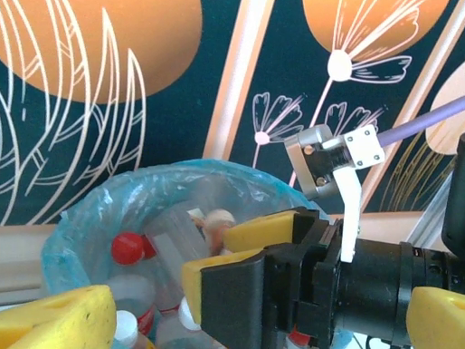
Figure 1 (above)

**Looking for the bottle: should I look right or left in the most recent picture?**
Left

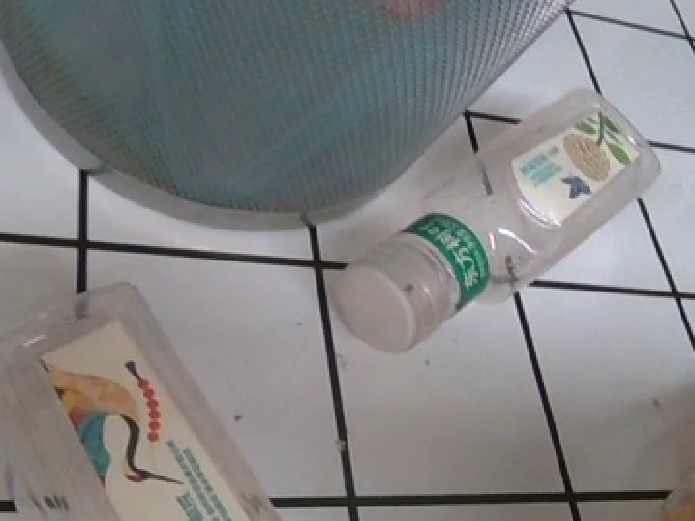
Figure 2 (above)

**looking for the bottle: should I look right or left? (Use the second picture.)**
Right

